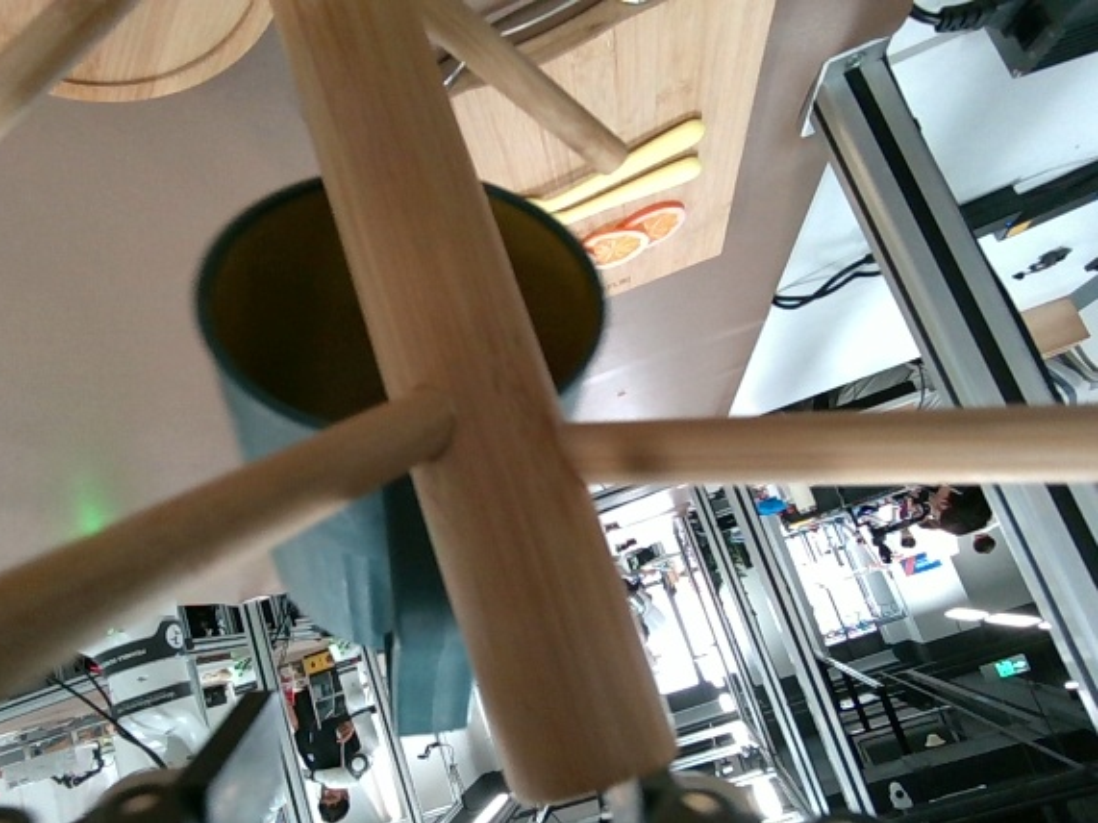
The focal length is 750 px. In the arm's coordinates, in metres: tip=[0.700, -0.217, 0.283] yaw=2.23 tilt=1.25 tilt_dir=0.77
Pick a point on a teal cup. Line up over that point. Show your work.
Teal cup: pixel (283, 331)
Where the gripper would land: (432, 719)
Gap right in the picture ≈ -0.002 m
Gap up in the picture ≈ 0.030 m
Picture right, in the arm's axes = (cos(yaw), sin(yaw)) = (cos(2.23), sin(2.23)) = (-0.612, 0.790)
Picture up, in the arm's axes = (-sin(yaw), cos(yaw)) = (-0.790, -0.612)
Move = gap right * picture right + gap up * picture up = -0.002 * (-0.612, 0.790) + 0.030 * (-0.790, -0.612) = (-0.022, -0.020) m
Target = tip + move = (0.700, -0.217) + (-0.022, -0.020) = (0.678, -0.237) m
Distance to move = sqrt((-0.022)^2 + (-0.020)^2) = 0.030 m
Already lined up (within 0.02 m)? 0.030 >= 0.02, so no
